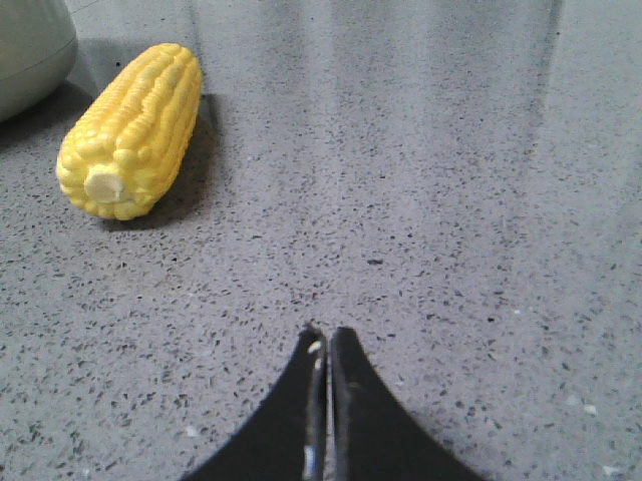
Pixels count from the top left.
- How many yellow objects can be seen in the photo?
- Just one
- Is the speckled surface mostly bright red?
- No, it's grey.
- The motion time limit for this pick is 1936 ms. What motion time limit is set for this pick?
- 1936 ms
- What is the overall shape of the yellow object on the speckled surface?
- It is a stubby, roughly cylindrical shape with a blunt end.
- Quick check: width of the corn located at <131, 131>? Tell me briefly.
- Looks like 5 cm.
